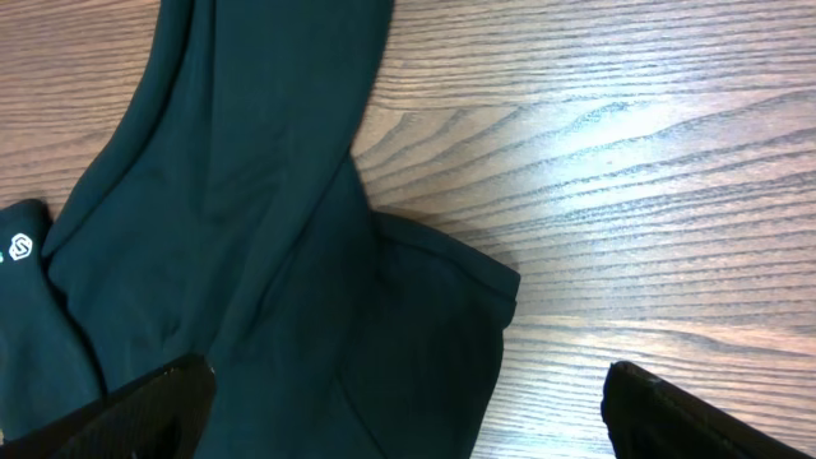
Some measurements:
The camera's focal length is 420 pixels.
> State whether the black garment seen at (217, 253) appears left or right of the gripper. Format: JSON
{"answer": "left"}
